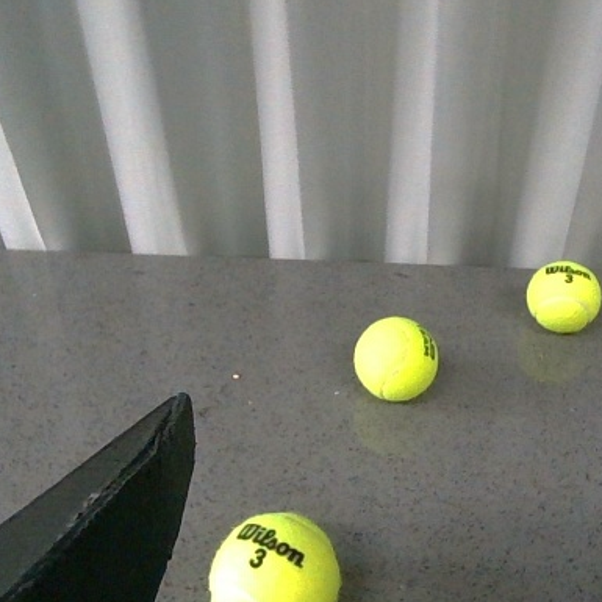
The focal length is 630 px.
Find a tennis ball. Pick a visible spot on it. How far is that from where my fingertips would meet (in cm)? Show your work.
Where the fingertips would meet: at (441, 422), depth ≈ 10.2 cm
Tennis ball: at (396, 355), depth ≈ 47.5 cm
Forward = object depth − fingertip depth = 47.5 − 10.2 = 37.3 cm
Right of the fingertips ≈ -0.2 cm
Down from the fingertips ≈ 2.8 cm
Distance = √(forward² + right² + down²) = √(37.3² + (-0.2)² + 2.8²) = 37.4 cm
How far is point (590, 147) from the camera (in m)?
0.634
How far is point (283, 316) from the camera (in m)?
0.603
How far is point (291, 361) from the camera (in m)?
0.543
